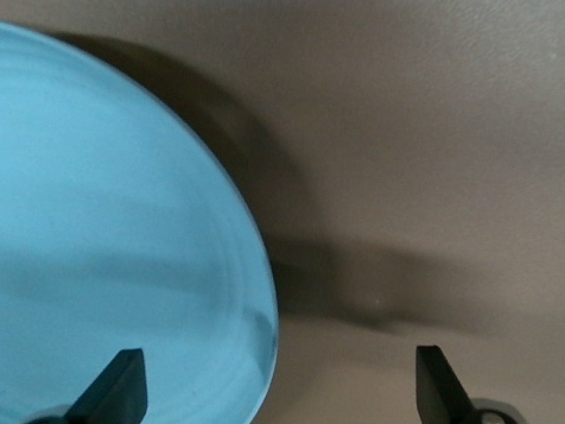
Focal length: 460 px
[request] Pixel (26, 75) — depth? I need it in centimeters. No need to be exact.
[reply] About 16 cm.
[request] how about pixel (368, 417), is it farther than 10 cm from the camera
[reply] Yes.
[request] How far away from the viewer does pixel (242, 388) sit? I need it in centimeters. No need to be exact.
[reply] About 19 cm.
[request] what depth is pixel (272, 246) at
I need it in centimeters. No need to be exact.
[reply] About 18 cm.
